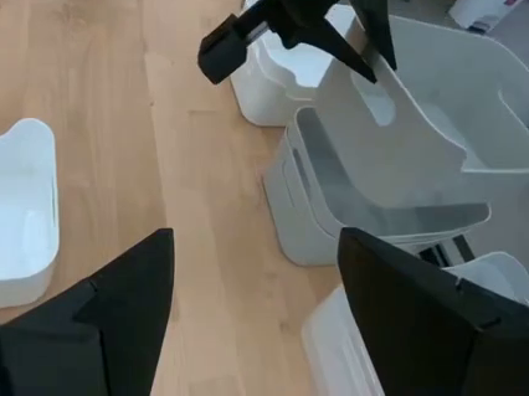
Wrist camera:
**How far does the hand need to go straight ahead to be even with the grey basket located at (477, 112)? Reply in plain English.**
In the gripper's forward direction, the gap from the tips to the grey basket located at (477, 112) measures 297 mm.

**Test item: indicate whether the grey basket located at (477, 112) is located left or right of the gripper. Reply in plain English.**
The side of the gripper that the grey basket located at (477, 112) is on is the right.

